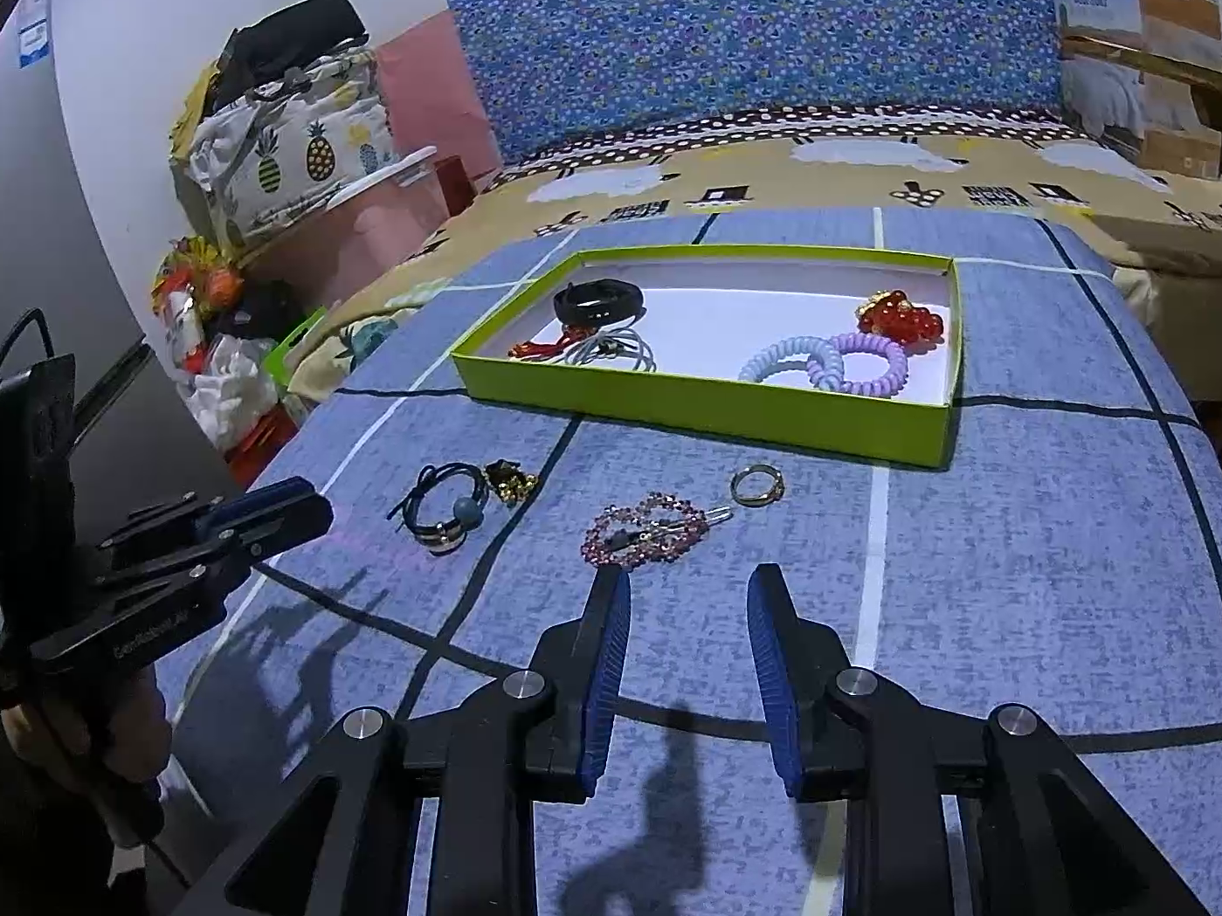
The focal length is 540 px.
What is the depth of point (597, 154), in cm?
120.3
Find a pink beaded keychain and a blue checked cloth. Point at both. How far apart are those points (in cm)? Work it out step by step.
Pink beaded keychain: pixel (641, 538), depth ≈ 21.0 cm
Blue checked cloth: pixel (1039, 525), depth ≈ 17.6 cm
Difference across the image ≈ 15.5 cm
Depth difference = 21.0 - 17.6 = 3.4 cm
Straight-line distance = √(difference across the image² + depth difference²) = √(15.5² + 3.4²) = 15.9 cm
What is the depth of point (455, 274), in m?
0.715
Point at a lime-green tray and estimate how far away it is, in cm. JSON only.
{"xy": [707, 411], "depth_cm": 24.2}
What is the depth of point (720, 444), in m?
0.248
